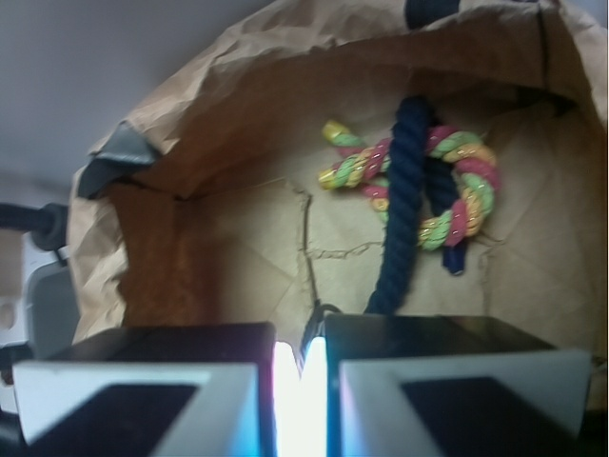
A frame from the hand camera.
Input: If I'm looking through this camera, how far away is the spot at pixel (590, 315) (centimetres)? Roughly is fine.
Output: The spot at pixel (590, 315) sits about 15 cm away.
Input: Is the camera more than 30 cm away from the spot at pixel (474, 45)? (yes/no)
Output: No.
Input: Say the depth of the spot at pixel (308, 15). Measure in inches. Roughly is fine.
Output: I'd say 5 in.
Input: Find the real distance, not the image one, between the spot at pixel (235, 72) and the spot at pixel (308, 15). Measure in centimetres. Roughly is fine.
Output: Looks like 4 cm.
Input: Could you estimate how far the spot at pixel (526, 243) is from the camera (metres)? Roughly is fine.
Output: Roughly 0.17 m from the viewpoint.
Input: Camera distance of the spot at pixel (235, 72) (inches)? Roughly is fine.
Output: Roughly 5 in.
